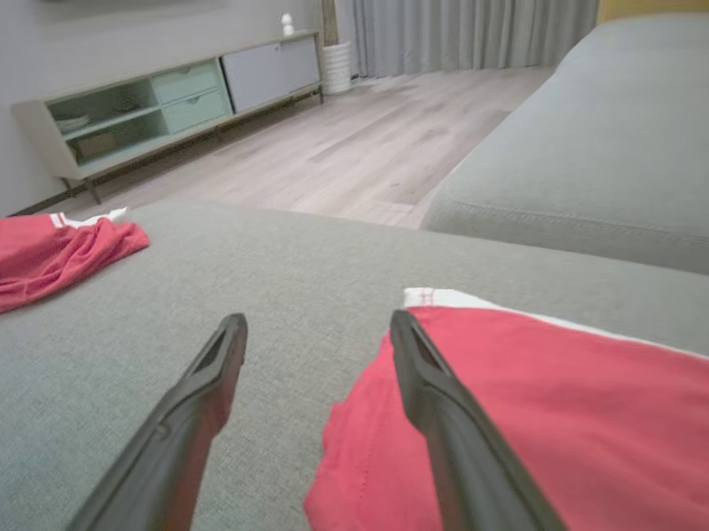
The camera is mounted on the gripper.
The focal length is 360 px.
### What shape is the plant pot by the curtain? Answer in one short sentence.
The pot is roughly cylindrical.

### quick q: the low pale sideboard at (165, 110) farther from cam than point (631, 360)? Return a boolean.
True

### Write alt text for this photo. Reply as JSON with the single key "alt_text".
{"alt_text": "Two dark gripper fingers over a grey upholstered surface with red and white cloth on it, in a room with a wooden floor and a low cabinet."}

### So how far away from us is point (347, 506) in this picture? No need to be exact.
Around 4 inches

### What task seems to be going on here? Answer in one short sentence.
The gripper seems to be handling or folding red fabric on a grey upholstered surface.

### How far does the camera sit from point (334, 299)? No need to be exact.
Around 11 inches

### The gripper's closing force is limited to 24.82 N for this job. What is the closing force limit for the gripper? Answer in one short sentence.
The closing force limit is 24.82 N.

